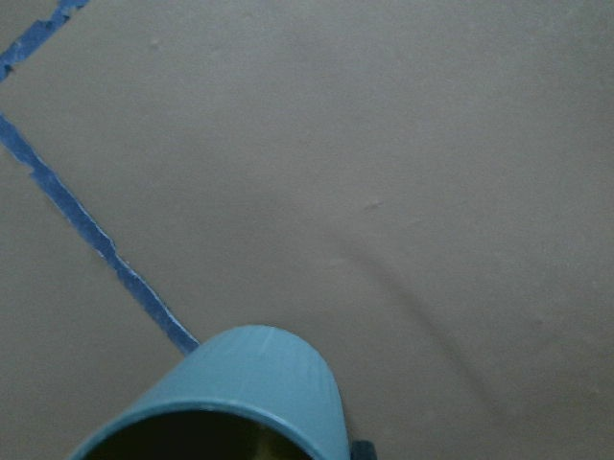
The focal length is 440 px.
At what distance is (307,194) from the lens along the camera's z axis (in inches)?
8.14

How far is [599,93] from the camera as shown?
203 millimetres

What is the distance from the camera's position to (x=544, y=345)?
0.667ft

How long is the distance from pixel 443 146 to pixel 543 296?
0.083 metres

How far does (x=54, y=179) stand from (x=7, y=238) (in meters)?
0.036

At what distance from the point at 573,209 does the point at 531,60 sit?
7.1 centimetres

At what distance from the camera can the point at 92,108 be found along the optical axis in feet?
0.682

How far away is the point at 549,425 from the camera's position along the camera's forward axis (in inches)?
7.98

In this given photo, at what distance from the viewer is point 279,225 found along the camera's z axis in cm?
20.7

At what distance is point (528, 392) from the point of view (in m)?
0.203

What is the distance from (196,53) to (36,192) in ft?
0.326

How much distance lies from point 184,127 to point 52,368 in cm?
12.9

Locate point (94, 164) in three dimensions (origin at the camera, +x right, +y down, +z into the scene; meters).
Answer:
(-0.100, -0.030, 0.208)

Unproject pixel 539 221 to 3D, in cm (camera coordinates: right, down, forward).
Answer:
(10.6, -0.3, 20.4)

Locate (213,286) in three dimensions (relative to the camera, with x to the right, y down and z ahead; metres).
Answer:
(-0.044, 0.027, 0.207)

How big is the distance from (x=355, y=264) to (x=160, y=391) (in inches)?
3.92

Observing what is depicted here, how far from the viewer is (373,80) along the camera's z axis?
206mm

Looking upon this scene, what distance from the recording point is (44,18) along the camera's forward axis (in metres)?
0.208
